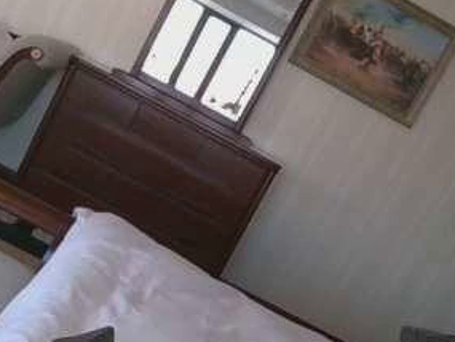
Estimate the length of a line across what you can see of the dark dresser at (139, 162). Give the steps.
Actual size ≈ 112.2 cm
Edges: (45, 117), (251, 216)
Size in pixels = √((251 - 45)² + (216 - 117)²) = 229 px
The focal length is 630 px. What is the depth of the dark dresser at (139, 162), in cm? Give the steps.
Distance = focal length · actual size / size in pixels = 630 · 112.2 / 229 = 308.7 cm
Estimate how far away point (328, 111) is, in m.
3.551
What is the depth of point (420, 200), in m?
3.646
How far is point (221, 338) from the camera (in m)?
1.301
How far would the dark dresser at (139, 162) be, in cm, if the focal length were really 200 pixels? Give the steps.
Distance = focal length · actual size / size in pixels = 200 · 112.2 / 229 = 98.0 cm
